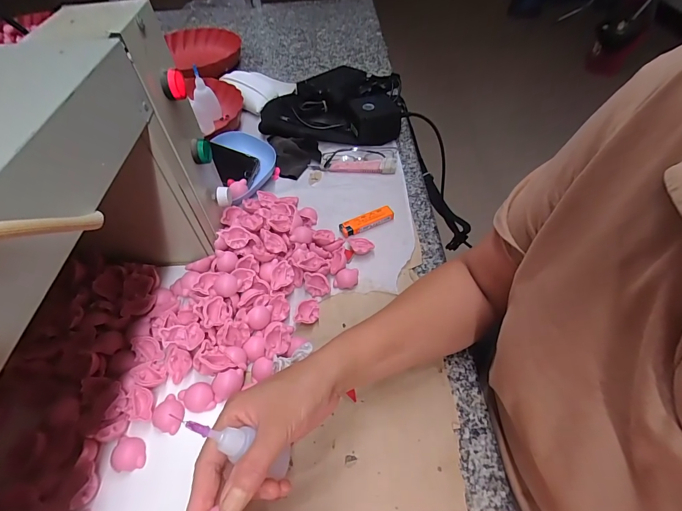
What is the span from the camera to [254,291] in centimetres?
42.4

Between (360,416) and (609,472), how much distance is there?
20.3 cm

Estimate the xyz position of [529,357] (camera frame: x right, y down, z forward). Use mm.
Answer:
(143, 78, 265)

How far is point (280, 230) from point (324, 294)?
112 mm

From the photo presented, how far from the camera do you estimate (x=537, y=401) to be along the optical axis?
0.853 ft

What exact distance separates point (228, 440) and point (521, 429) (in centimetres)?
22.7

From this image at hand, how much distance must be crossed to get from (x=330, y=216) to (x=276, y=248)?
0.113 metres

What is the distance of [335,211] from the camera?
1.750 feet

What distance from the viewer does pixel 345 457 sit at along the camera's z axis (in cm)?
33.2

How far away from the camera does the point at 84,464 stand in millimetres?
309

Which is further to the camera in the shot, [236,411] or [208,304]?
[208,304]

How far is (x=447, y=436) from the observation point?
0.339 m

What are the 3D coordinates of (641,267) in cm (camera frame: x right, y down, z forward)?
(17.1, 0.7, 19.9)

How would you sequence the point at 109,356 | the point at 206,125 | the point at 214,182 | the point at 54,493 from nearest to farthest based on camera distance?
the point at 54,493 < the point at 109,356 < the point at 214,182 < the point at 206,125

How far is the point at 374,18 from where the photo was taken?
104.5 centimetres

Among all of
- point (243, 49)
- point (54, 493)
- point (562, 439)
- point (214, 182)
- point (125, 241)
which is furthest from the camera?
point (243, 49)

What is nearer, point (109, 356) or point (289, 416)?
point (289, 416)

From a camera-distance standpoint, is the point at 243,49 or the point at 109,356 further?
the point at 243,49

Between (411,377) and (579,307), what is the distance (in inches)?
7.51

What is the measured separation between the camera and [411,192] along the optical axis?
1.826 ft

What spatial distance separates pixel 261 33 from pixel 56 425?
1.110m

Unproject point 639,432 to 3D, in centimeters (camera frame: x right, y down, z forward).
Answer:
(16.9, 10.0, 19.8)

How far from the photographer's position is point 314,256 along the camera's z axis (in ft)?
1.484
